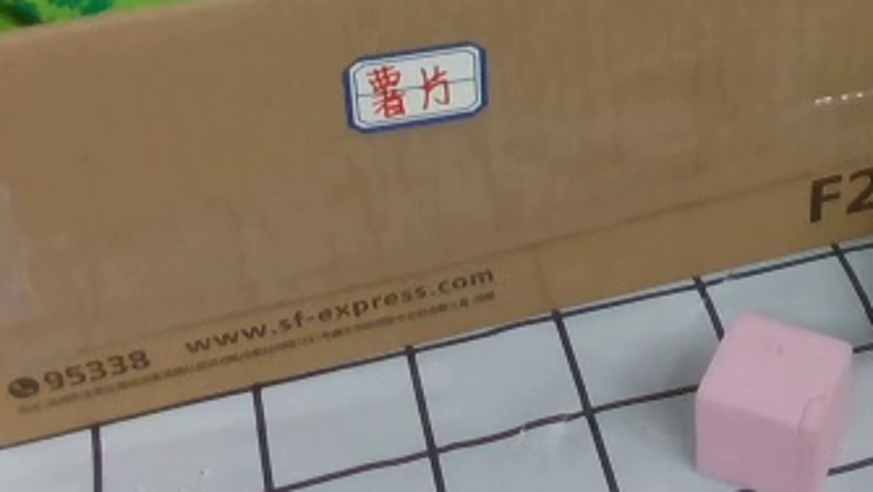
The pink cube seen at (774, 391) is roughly 4cm across.
